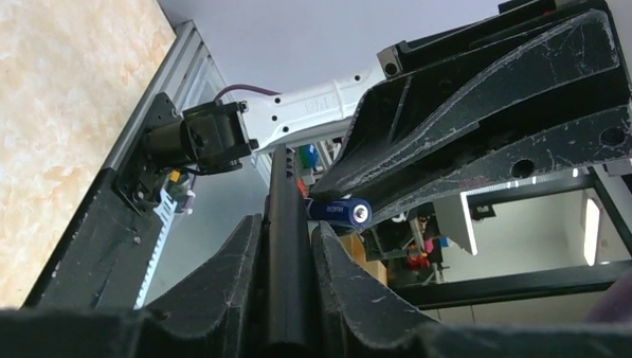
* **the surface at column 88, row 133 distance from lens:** 504 millimeters
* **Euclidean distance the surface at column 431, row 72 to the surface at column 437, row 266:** 4905 millimeters
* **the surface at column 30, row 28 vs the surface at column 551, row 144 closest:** the surface at column 551, row 144
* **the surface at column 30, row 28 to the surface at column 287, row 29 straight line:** 456 millimeters
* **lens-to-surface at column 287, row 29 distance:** 815 millimeters
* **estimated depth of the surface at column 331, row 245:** 124 millimeters
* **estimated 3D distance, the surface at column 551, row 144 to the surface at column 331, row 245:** 109 millimeters
